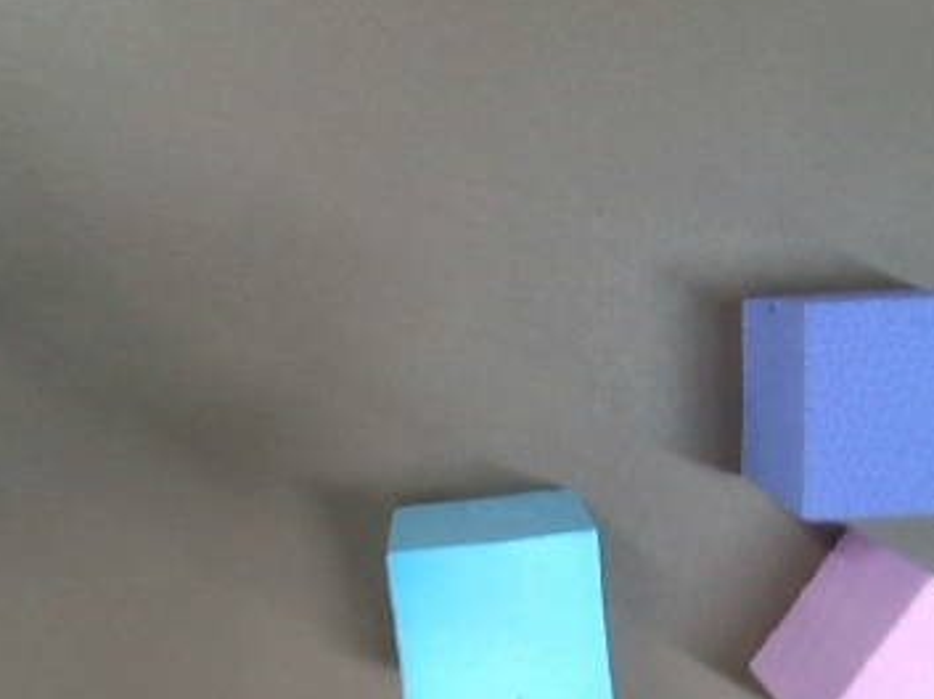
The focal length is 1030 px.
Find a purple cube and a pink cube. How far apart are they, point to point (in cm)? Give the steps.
Purple cube: pixel (882, 395), depth ≈ 27.9 cm
Pink cube: pixel (911, 687), depth ≈ 29.5 cm
Difference in the image plane ≈ 8.5 cm
Depth difference = 29.5 - 27.9 = 1.6 cm
Total distance = sqrt(difference in the image plane^2 + depth difference^2) = sqrt(8.5^2 + 1.6^2) = 8.6 cm
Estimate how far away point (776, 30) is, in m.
0.318
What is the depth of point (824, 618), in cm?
32.7
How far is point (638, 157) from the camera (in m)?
0.325
